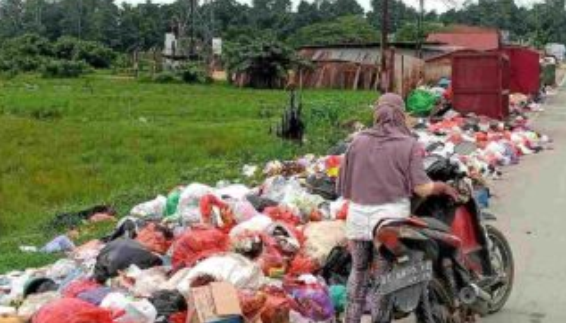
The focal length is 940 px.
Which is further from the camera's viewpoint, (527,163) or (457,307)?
(527,163)

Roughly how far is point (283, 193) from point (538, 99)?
1012 inches

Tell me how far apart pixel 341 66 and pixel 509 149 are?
84.2 ft

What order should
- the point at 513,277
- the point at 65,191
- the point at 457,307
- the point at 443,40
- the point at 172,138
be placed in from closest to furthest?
the point at 457,307 < the point at 513,277 < the point at 65,191 < the point at 172,138 < the point at 443,40

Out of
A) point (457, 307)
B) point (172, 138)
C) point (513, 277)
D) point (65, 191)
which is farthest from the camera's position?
point (172, 138)

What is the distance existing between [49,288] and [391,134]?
3313 mm

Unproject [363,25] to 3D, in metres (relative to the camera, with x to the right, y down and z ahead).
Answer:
(6.28, -10.55, 73.63)

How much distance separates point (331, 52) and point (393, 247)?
3787cm

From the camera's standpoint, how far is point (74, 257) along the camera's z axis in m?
8.91

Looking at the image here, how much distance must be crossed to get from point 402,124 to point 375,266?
0.89 meters

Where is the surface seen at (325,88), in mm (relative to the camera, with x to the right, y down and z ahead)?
(1916, -3237, 41960)

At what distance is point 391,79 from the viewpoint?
109 feet

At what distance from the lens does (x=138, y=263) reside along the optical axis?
7767mm

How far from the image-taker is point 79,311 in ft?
19.0

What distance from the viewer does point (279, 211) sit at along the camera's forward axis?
30.9ft

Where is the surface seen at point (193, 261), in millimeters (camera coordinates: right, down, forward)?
(-713, 806, 7662)

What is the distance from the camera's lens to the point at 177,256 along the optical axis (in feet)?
25.8

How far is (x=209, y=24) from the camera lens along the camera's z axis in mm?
52490

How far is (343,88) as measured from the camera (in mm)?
41297

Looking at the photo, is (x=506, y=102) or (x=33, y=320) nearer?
(x=33, y=320)

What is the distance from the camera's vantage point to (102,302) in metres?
6.45

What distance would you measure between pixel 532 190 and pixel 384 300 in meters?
7.48

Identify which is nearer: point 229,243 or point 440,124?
point 229,243
